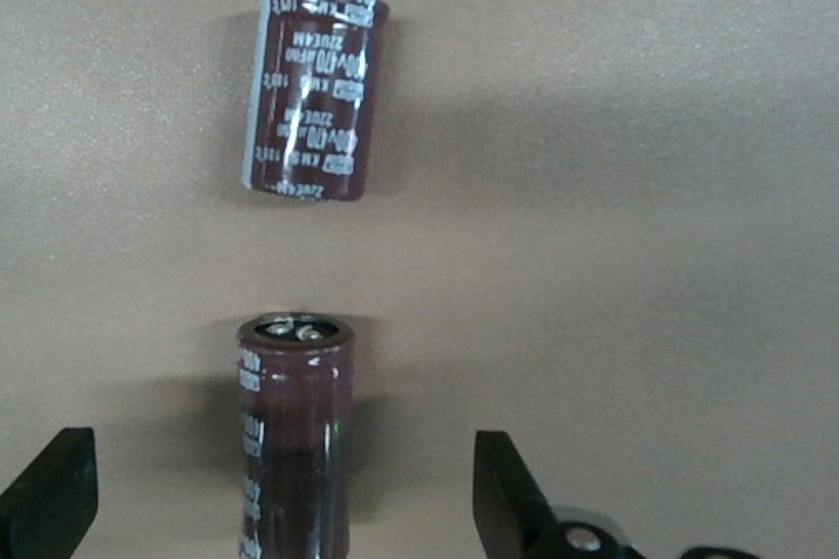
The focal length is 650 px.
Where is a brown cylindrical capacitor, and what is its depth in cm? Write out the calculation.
Location: (295, 355)
Opposite edges: (244, 448), (347, 448)
Apparent size = 347 - 244 = 103 px
Actual size ~ 2.6 cm
Depth = focal length * actual size / apparent size = 650 * 2.6 / 103 = 16.4 cm
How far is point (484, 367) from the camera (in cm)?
17.9
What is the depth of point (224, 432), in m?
0.182
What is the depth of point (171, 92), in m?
0.168
